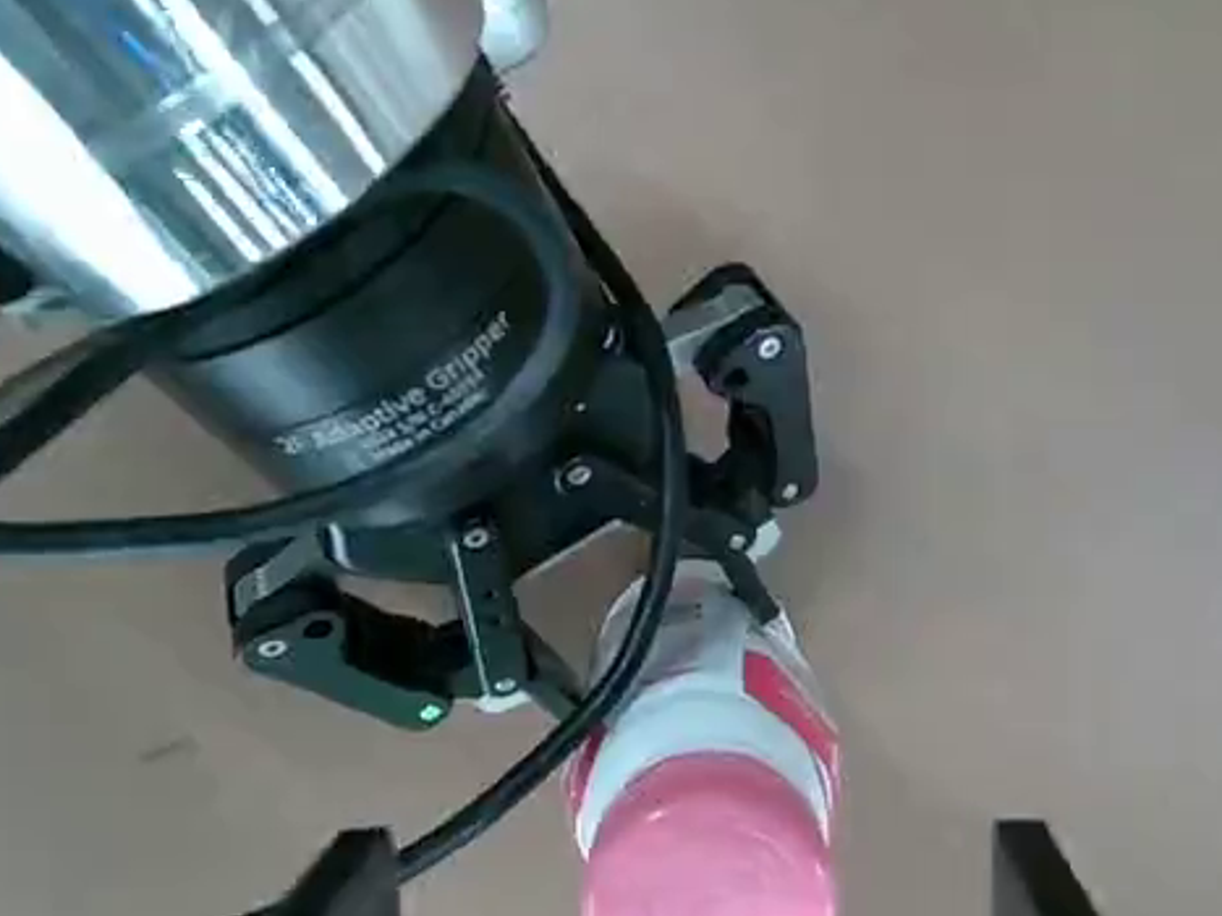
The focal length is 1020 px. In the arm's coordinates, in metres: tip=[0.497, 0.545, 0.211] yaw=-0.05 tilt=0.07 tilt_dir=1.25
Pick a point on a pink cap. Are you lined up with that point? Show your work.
Pink cap: at (710, 904)
Spot straight below the gripper: (704, 829)
Offset right in the image ~ 0.001 m
Offset up in the image ~ -0.012 m
Image right, in the arm's axes = (cos(yaw), sin(yaw)) = (cos(-0.05), sin(-0.05)) = (0.999, -0.050)
Image up, in the arm's axes = (-sin(yaw), cos(yaw)) = (0.050, 0.999)
Move = offset right * image right + offset up * image up = 0.001 * (0.999, -0.050) + (-0.012) * (0.050, 0.999) = (0.000, -0.012) m
Goal = tip + move = (0.497, 0.545) + (0.000, -0.012) = (0.497, 0.533) m
Distance to move = sqrt(0.000**2 + (-0.012)**2) = 0.012 m
Lined up (within 0.02 m)? 0.012 < 0.02, so yes
